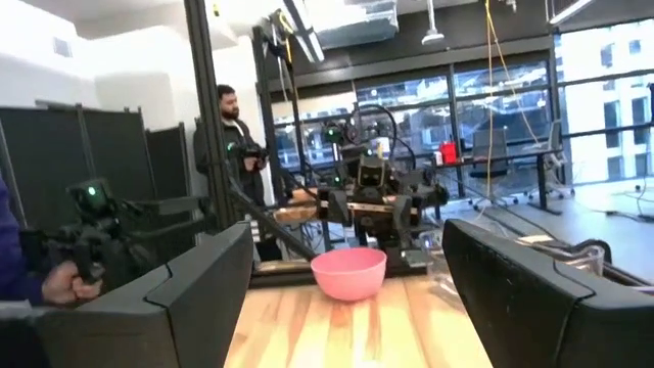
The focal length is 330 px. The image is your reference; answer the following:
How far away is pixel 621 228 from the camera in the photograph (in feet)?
10.601

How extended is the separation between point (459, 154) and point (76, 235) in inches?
173.52

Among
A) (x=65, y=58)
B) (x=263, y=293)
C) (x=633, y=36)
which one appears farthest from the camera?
(x=633, y=36)

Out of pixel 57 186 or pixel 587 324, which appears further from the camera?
pixel 57 186

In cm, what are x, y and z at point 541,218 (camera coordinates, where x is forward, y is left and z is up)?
(391.9, -256.2, -43.8)

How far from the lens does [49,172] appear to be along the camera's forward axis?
2432mm

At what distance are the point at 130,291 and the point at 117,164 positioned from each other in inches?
135.07

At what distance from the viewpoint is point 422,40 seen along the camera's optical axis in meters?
4.349

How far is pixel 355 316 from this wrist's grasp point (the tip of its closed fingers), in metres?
0.515

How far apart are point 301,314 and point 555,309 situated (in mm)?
591

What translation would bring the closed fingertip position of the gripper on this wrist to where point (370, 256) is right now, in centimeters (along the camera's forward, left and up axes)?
(58.6, -8.4, -13.7)

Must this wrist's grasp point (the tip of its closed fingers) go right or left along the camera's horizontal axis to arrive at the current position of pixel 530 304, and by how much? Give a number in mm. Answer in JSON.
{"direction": "right", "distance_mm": 37}

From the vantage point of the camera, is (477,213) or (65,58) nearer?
(65,58)

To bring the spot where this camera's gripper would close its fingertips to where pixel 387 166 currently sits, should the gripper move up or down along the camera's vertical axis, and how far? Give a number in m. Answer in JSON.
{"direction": "up", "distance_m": 0.046}

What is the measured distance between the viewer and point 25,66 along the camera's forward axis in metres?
2.790

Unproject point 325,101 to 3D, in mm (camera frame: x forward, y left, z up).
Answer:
(4573, -3, 1092)

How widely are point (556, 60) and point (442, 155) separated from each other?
1.958 metres

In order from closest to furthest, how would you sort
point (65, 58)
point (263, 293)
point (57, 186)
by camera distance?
point (263, 293) < point (57, 186) < point (65, 58)

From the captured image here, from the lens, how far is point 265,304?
26.72 inches

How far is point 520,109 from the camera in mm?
4411

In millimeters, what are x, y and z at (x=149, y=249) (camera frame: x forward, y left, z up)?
(808, 429, -167)

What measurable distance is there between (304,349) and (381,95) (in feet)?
14.140

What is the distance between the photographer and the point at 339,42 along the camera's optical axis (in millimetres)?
4257

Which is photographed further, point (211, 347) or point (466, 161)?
point (466, 161)

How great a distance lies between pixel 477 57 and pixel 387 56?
116.3 cm

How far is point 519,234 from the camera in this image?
336.0 centimetres

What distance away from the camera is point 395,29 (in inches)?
162.45
